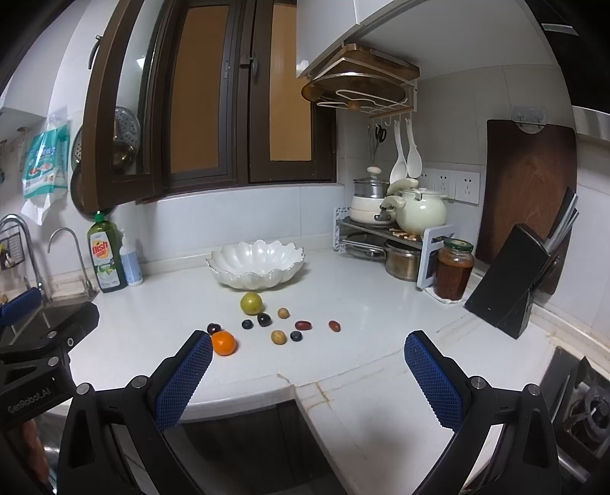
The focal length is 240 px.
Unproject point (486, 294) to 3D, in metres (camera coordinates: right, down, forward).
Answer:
(0.394, 0.074, 0.409)

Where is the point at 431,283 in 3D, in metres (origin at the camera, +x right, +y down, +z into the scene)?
(0.333, 0.058, 0.574)

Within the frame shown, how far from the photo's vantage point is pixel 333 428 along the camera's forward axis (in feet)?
0.77

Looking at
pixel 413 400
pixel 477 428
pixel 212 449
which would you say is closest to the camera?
pixel 477 428

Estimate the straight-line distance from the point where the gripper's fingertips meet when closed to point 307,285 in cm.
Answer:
48.7

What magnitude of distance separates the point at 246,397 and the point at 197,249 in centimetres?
58.4

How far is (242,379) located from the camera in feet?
1.02

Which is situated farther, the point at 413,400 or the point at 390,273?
the point at 390,273

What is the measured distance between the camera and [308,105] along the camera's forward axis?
30.82 inches

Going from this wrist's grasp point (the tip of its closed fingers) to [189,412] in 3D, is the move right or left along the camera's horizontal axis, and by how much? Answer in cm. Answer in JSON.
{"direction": "left", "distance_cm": 17.1}

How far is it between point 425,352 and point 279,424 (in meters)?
0.34

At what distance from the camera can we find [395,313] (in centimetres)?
48.1

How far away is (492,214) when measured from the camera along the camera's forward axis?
45.6 cm

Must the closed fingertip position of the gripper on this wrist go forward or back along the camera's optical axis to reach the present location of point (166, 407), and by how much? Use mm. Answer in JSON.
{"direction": "back", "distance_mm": 69}

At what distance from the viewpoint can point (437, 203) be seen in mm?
551

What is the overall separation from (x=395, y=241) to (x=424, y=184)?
23.1 cm

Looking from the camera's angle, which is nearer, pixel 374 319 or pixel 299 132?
pixel 374 319

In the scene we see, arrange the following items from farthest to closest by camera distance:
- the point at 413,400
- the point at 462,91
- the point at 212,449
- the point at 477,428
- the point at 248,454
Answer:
1. the point at 462,91
2. the point at 248,454
3. the point at 212,449
4. the point at 413,400
5. the point at 477,428

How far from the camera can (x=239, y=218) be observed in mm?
758

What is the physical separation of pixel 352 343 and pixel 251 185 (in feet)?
2.11

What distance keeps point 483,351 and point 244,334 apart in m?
0.46

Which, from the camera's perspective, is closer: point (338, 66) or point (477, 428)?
point (477, 428)

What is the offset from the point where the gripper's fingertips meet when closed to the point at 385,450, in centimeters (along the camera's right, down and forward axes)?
(8.8, 18.3, 6.7)

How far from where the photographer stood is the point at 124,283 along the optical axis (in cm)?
57.6

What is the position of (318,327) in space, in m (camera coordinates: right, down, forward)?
(0.019, 0.128, 0.444)

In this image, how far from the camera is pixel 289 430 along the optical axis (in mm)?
330

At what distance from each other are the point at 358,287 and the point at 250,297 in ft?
0.93
